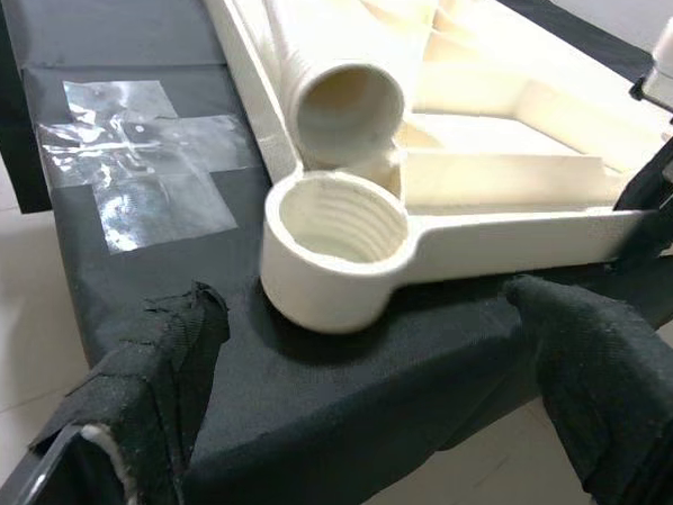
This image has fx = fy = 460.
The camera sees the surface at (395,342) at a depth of 18.2 centimeters.
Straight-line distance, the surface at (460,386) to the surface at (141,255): 14.2 centimeters.
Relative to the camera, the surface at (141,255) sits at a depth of 18.5 centimeters.
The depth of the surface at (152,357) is 7.0 centimeters.
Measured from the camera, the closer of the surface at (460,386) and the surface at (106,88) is the surface at (460,386).
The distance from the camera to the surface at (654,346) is 7.0 centimeters.
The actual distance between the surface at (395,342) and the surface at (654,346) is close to 11.7 centimeters.
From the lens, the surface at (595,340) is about 7.6 centimeters away.
